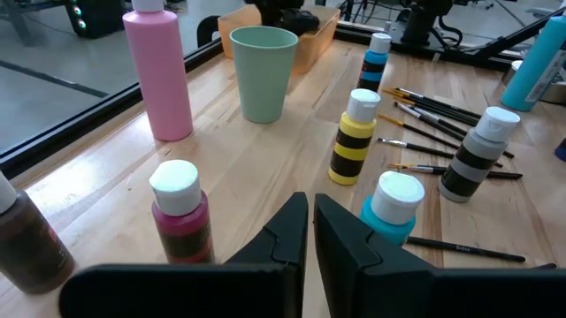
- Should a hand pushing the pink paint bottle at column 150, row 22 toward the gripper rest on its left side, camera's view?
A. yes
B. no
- A
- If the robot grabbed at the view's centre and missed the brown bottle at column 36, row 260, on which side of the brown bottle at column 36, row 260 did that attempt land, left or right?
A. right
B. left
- A
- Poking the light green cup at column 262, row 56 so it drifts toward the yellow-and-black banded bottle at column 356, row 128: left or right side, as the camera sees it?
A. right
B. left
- B
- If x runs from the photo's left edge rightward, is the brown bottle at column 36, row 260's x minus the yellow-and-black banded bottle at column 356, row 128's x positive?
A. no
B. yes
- A
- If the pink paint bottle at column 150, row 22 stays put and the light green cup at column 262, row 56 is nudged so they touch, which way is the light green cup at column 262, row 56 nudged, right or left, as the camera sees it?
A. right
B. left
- B
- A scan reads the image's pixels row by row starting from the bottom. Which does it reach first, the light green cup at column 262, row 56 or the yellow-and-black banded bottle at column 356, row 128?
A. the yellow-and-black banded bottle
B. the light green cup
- A
